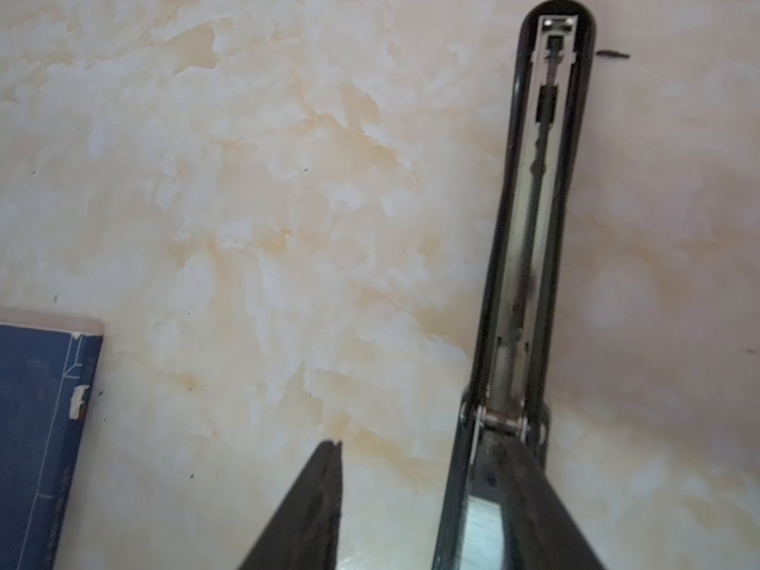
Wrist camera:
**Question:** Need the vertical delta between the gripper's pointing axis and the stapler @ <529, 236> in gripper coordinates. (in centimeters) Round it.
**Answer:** up 2 cm

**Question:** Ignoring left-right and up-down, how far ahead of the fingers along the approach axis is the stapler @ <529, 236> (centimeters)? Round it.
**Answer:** about 6 cm

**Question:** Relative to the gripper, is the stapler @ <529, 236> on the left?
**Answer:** nope

